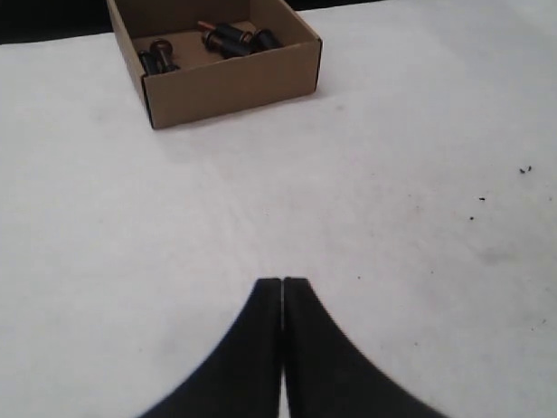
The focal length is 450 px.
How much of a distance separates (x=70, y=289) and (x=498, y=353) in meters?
0.24

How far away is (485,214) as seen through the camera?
0.31 meters

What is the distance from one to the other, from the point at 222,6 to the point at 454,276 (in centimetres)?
34.4

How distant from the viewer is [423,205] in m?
0.31

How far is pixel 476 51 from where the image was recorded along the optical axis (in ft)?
1.50

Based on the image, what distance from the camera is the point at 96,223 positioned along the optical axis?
0.29m

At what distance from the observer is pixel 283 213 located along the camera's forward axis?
0.988 ft

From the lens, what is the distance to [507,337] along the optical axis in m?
0.25

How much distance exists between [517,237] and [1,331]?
31.1 cm

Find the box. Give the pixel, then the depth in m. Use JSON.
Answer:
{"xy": [232, 81], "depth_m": 0.349}

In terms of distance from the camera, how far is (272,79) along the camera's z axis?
363 mm

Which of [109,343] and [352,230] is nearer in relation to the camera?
[109,343]

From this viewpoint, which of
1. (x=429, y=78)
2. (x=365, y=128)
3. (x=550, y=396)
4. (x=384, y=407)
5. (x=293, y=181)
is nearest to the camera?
(x=384, y=407)

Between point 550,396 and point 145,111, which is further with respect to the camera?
point 145,111

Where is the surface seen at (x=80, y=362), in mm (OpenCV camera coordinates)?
(-100, 77, 231)

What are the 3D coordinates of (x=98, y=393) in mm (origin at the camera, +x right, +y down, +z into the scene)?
(-87, 89, 222)

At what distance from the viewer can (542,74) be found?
0.43 m

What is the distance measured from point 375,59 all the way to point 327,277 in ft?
0.86
